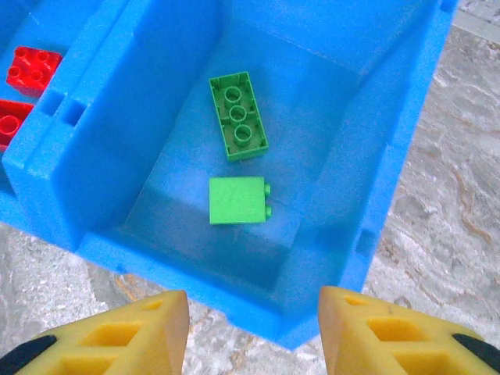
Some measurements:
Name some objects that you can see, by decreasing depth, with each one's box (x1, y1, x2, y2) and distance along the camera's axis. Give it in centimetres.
blue plastic bin: [0, 0, 127, 241]; 25.6 cm
green toy brick: [209, 72, 269, 161]; 22.9 cm
red toy brick: [6, 46, 62, 97]; 22.7 cm
green toy brick: [209, 177, 271, 224]; 20.9 cm
red toy brick: [0, 99, 34, 152]; 20.7 cm
blue plastic bin: [2, 0, 457, 348]; 18.1 cm

